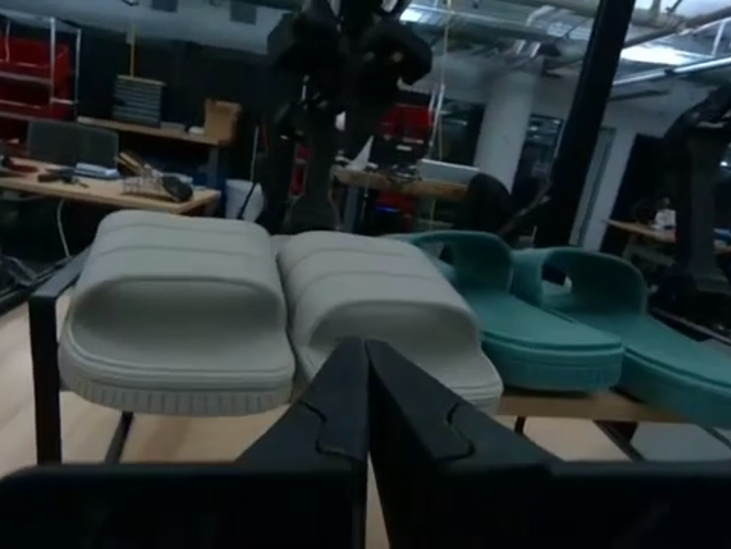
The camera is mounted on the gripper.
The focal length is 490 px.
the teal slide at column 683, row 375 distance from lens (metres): 0.278
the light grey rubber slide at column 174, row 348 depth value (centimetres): 20.8
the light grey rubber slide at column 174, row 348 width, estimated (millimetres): 95
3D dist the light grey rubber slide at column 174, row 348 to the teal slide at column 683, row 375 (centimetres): 27.8
